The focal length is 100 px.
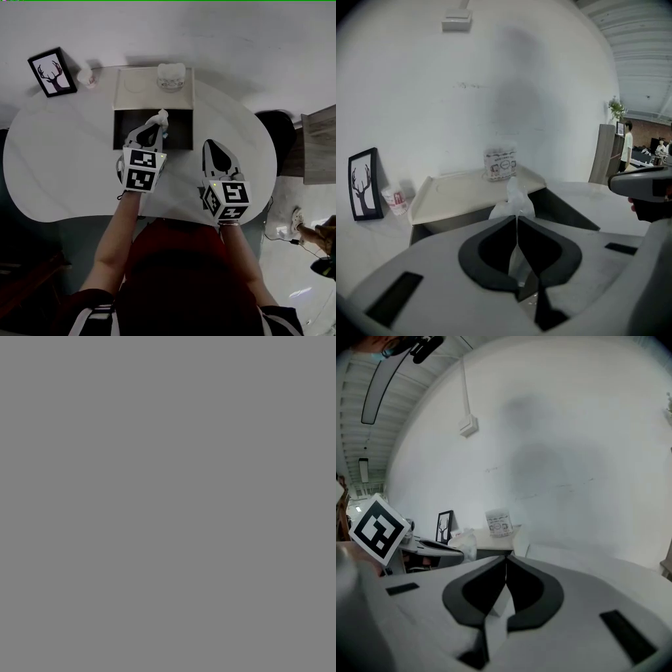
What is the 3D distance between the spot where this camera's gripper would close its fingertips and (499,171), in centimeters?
10.9

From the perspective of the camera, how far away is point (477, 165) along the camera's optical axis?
0.32 meters

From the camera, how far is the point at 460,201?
15.5 cm

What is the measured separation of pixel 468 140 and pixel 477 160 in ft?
0.22

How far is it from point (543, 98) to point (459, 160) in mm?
381

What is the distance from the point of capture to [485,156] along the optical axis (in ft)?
0.62

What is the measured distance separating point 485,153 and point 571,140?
19.34 inches

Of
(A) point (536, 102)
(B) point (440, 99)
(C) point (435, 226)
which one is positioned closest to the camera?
(C) point (435, 226)

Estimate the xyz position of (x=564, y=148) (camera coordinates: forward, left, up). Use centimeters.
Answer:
(44.8, -30.7, 10.2)

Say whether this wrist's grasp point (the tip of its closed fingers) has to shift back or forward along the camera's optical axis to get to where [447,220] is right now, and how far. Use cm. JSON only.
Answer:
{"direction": "forward", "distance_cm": 2.1}

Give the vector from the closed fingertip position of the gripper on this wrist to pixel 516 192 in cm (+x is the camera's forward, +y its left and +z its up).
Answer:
(2.2, 0.6, 2.0)

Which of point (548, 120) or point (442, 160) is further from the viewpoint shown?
point (548, 120)

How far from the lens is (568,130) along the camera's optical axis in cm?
42.1

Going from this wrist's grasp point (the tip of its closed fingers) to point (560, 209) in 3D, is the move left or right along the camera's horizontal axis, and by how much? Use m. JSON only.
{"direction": "right", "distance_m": 0.078}

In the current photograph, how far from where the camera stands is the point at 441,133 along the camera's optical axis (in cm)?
25.1

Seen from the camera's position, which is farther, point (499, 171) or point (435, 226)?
point (499, 171)

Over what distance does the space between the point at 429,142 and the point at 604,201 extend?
0.54 meters

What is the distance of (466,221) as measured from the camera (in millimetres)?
145

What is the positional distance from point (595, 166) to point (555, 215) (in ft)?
2.75

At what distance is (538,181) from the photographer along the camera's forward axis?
0.19 m

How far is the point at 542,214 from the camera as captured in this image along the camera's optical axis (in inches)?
7.29

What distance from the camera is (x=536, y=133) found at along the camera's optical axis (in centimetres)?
36.1

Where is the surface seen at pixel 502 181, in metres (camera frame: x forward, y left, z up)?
(0.206, 0.002, -0.028)

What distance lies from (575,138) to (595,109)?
348 mm

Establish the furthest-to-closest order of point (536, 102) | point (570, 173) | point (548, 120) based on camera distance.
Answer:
point (570, 173) > point (548, 120) > point (536, 102)

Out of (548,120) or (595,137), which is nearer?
(548,120)

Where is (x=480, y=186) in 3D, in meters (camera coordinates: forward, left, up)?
(0.196, 0.048, -0.036)
